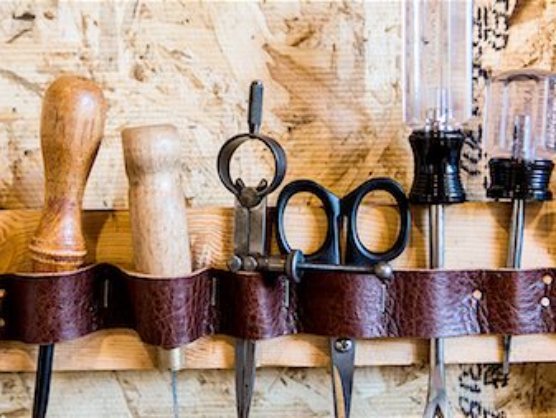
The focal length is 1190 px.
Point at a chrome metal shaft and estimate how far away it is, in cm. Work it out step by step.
Location: (513, 258)
Endpoints: (505, 372), (520, 199)
Span in pixels = √((520 − 505)² + (372 − 199)²) = 174 px
Actual span ≈ 8.9 cm
Depth = focal length × actual span / span in pixels = 1190 × 8.9 / 174 = 60.9 cm
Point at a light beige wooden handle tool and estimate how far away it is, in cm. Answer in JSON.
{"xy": [63, 199], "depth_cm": 58.7}
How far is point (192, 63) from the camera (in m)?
0.65
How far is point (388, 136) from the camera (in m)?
0.65
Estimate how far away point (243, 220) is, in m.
0.60
